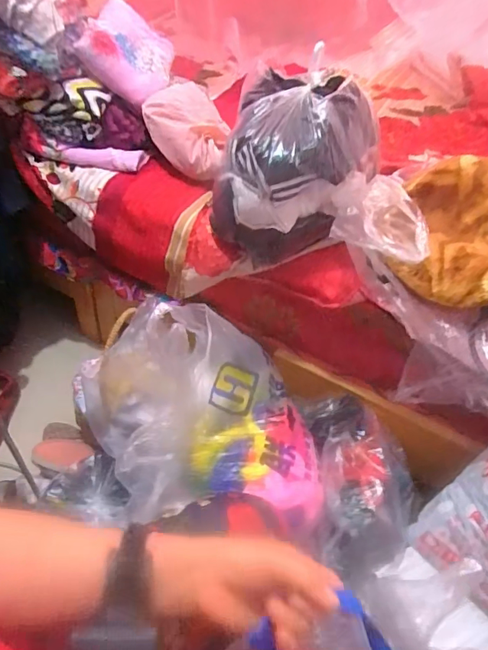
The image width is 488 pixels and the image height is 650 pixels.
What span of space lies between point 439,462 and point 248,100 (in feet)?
2.239

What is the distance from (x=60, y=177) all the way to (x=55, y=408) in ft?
1.672

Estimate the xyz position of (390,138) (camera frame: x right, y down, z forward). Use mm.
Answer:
(289, -374, 1046)

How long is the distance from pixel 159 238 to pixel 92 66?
341 millimetres

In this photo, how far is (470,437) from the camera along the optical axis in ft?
2.712

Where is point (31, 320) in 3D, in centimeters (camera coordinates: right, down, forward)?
(-52.7, -1.0, 110.1)

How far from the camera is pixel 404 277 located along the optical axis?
703 millimetres

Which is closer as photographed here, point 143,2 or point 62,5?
point 62,5

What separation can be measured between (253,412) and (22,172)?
2.193 feet

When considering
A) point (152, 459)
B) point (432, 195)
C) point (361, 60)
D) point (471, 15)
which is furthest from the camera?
point (361, 60)

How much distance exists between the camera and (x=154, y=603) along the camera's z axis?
342 millimetres

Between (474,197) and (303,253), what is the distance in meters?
0.258

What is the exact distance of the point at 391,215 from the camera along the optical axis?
75.3 centimetres

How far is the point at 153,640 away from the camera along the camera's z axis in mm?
325

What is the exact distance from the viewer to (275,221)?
708 millimetres

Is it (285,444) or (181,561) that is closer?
(181,561)

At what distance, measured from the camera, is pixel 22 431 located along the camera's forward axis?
1.007m

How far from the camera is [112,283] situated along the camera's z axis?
101.3 centimetres

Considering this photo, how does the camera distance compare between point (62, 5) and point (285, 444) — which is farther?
point (62, 5)

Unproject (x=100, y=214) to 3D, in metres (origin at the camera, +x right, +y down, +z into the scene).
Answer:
(-0.279, -0.208, 0.891)

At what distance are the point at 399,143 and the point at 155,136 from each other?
507mm

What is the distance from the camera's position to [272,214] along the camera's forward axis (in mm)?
699

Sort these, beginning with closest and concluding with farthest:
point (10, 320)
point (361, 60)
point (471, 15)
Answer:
point (10, 320) < point (471, 15) < point (361, 60)
